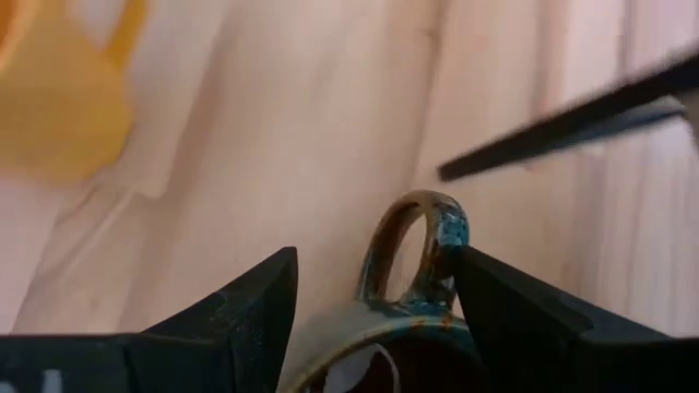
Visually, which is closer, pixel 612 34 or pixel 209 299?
pixel 209 299

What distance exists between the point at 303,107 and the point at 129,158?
0.333ft

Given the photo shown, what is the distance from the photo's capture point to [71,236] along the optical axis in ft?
0.601

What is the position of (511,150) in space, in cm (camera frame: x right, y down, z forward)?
(7.1, -2.1, 15.2)

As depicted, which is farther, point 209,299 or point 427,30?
point 427,30

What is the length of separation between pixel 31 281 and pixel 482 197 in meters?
0.255

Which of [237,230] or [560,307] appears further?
[237,230]

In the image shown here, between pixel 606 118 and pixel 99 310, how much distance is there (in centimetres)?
23.5

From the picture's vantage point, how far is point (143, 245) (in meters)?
0.189

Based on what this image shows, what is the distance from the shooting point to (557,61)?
24.9 centimetres

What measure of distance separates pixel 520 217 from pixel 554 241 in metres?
0.028

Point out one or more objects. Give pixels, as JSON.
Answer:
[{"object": "handle", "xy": [416, 253]}]

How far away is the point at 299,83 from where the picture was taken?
0.710ft

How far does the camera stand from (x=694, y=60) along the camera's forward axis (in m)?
0.086

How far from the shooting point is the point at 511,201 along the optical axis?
0.229 m

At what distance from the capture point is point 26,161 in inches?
5.58

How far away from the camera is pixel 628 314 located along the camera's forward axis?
231mm

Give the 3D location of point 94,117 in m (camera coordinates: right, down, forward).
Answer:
(-0.114, -0.037, 0.157)
